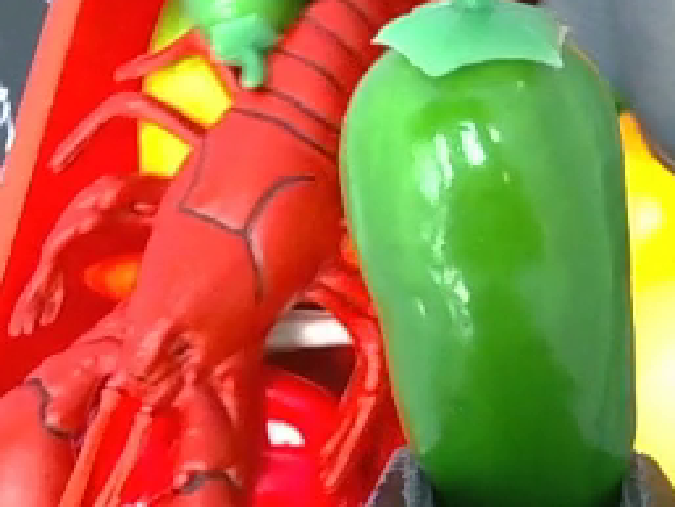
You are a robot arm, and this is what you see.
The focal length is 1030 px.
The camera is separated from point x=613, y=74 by 0.292 m.
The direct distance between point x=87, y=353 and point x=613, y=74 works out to 0.180 m.
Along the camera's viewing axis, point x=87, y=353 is 0.335 m out.
